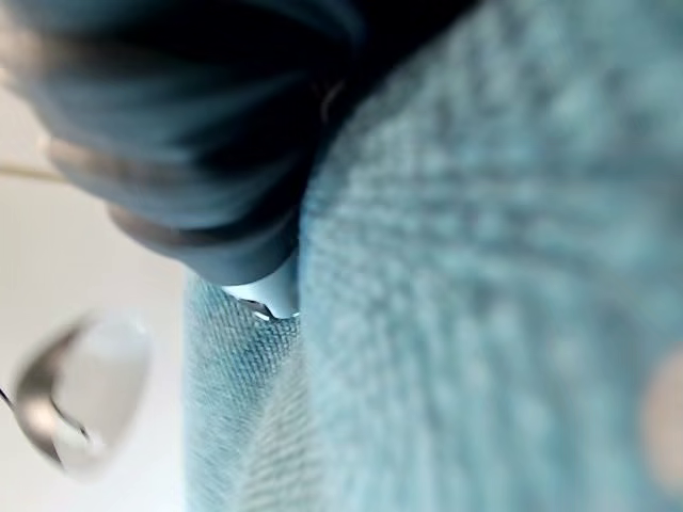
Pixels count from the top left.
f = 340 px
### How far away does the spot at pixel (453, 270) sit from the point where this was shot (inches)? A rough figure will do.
2 inches

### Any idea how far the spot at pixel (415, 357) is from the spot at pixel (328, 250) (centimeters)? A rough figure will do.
3 centimeters

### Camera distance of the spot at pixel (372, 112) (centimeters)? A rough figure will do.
7 centimeters

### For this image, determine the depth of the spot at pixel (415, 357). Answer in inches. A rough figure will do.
2 inches

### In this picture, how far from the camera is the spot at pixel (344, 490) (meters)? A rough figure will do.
0.06 meters

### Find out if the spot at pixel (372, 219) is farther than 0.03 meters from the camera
yes

